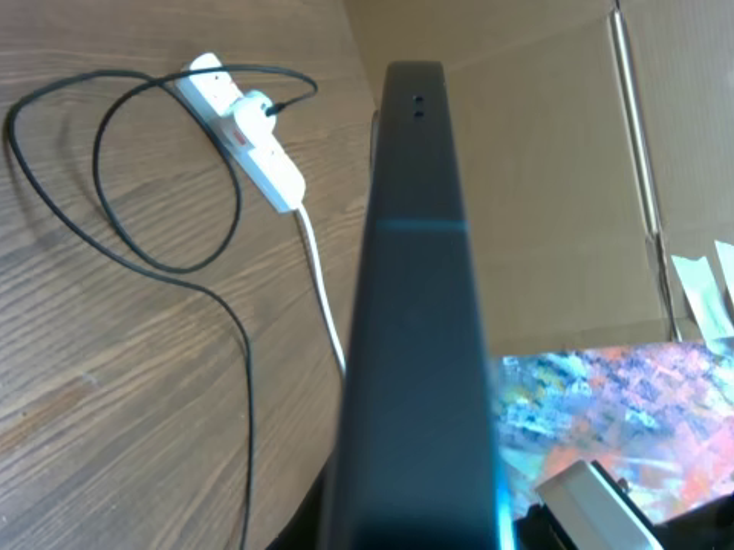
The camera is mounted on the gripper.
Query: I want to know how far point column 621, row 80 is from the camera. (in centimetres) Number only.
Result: 83.2
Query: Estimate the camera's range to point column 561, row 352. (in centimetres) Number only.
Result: 103.8
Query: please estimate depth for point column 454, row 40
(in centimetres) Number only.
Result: 90.7
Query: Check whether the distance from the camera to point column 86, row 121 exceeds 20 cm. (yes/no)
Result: yes
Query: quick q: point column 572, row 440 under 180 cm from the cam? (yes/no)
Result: yes
